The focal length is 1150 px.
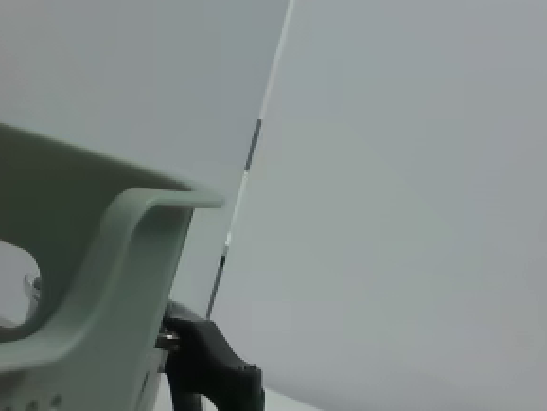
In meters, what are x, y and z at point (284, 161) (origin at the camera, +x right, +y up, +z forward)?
(0.009, 0.035, 0.936)

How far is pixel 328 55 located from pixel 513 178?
6.93 inches

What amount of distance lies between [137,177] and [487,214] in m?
0.567

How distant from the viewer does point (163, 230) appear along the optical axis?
0.943 ft

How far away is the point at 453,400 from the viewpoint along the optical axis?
88.5cm

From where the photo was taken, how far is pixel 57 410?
10.80 inches

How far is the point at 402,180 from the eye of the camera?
2.961ft

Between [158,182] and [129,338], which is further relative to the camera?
[158,182]

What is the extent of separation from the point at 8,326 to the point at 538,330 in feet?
1.864

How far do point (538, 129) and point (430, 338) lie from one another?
0.176m

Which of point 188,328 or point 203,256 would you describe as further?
point 203,256

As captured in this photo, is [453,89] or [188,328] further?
[453,89]

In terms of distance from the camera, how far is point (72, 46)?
68.1 centimetres

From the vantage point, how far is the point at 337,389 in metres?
0.917

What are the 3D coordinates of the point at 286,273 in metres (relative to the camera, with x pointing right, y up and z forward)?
(0.011, -0.055, 0.935)

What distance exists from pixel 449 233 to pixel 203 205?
0.613 m

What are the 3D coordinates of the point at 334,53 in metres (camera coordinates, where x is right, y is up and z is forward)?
(0.048, 0.121, 0.923)

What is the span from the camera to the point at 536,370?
2.834 ft

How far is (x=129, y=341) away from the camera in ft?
0.973

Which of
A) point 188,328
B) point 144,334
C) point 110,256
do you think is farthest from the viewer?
point 188,328

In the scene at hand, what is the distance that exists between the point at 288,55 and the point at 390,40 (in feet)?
0.278

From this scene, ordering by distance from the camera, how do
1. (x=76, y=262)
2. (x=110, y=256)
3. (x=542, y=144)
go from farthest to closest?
(x=542, y=144) → (x=76, y=262) → (x=110, y=256)

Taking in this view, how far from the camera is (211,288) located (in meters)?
0.950
